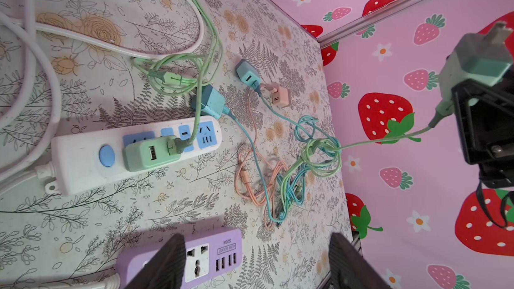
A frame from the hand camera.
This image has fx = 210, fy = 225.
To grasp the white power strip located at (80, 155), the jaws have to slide left.
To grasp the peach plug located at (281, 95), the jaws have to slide right.
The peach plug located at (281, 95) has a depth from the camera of 19 in.
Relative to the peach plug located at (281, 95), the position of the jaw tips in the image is lower.
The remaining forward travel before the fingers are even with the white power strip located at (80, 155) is 4 in.
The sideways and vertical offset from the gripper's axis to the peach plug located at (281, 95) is 2 in to the right and 3 in down.
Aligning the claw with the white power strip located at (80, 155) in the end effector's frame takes 7 in to the left and 1 in down.
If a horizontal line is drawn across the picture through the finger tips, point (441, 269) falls below it.
